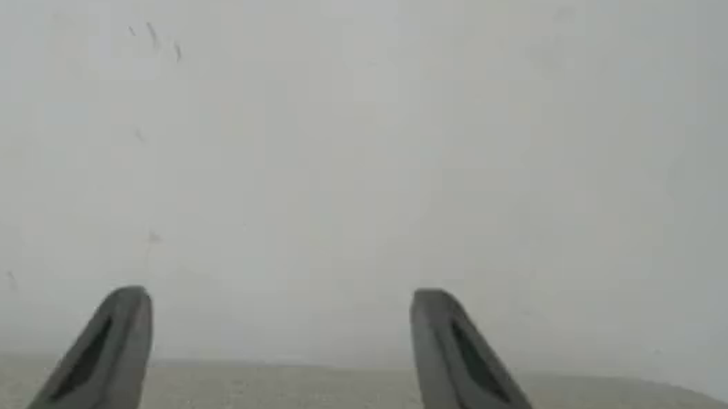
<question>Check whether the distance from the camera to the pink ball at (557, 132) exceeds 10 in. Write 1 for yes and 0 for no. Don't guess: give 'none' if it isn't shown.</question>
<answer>none</answer>
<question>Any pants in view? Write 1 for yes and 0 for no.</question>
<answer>0</answer>
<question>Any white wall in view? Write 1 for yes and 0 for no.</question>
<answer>1</answer>
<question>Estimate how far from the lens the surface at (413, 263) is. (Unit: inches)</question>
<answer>22.7</answer>
